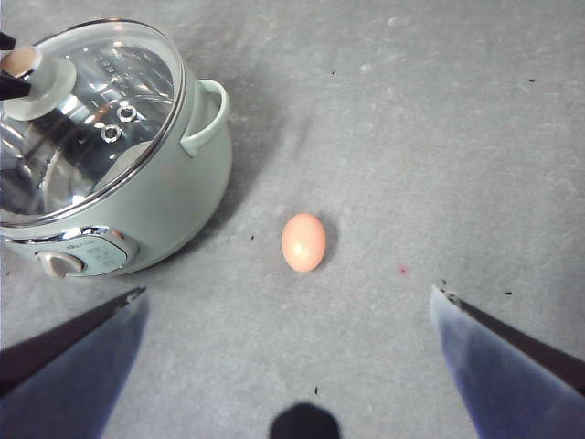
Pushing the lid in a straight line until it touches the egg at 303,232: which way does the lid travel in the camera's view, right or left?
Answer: Right.
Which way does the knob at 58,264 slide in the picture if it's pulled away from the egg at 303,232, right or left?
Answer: Left.
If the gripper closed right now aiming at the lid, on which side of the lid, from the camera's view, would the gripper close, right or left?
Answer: Right.
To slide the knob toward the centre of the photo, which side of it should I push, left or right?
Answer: Left.
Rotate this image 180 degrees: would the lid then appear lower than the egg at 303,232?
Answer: Yes.
